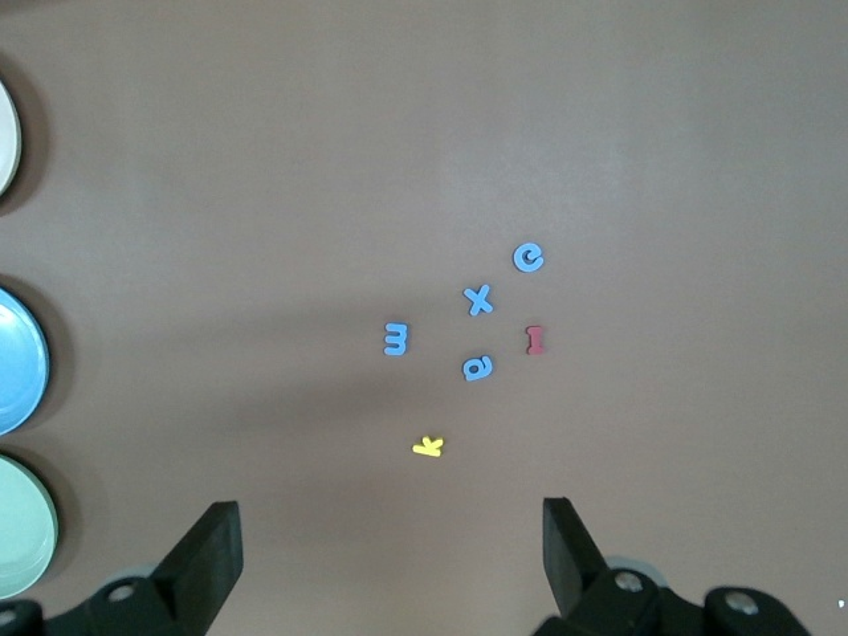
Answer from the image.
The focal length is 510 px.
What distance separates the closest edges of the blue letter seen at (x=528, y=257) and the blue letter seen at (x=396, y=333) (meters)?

0.141

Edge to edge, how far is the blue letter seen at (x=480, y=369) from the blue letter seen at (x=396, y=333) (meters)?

0.069

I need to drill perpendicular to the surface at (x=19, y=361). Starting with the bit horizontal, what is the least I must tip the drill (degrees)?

85

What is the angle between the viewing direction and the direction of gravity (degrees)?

9

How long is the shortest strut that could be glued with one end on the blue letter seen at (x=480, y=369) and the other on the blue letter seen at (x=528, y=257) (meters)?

0.105

